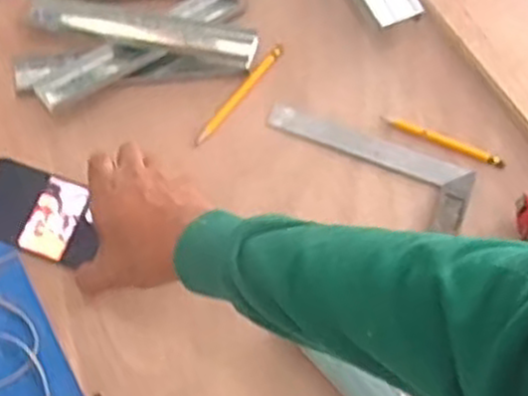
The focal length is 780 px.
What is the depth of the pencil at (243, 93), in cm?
75.4
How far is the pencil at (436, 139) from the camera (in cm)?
74.5
